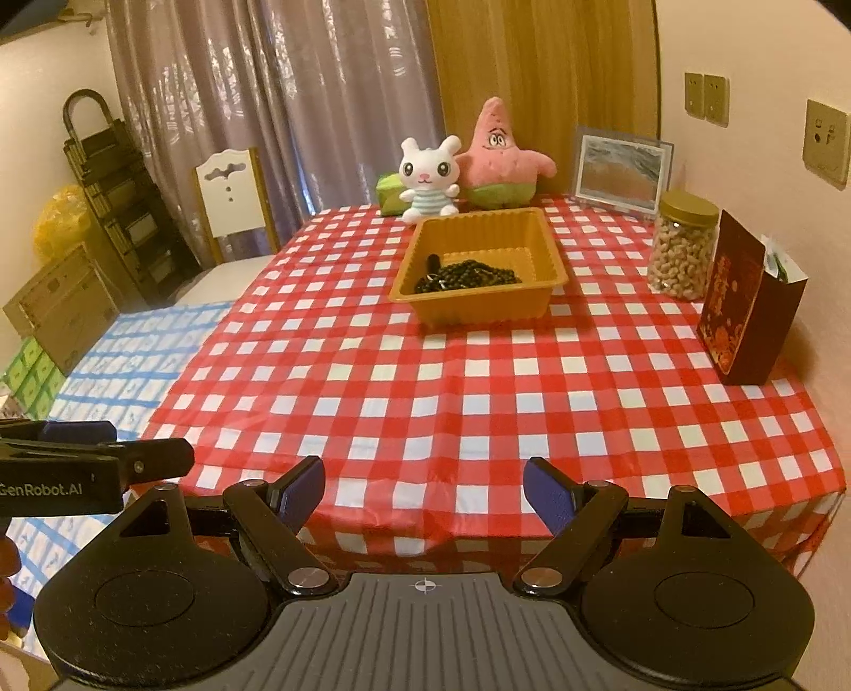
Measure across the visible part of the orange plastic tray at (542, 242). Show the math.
True span ~ 21.0 cm
Opposite edges: (395, 277), (563, 261)
Span in the image = sqrt((563 - 395)**2 + (277 - 261)**2) = 169 px
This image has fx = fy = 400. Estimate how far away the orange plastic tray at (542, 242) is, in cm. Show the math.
Distance = focal length * true span / span in the image = 400 * 21.0 / 169 = 49.7 cm
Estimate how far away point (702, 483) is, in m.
0.272
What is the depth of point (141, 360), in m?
1.051
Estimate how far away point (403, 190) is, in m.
0.773
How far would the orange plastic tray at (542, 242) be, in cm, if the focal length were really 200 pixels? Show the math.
Distance = focal length * true span / span in the image = 200 * 21.0 / 169 = 24.9 cm
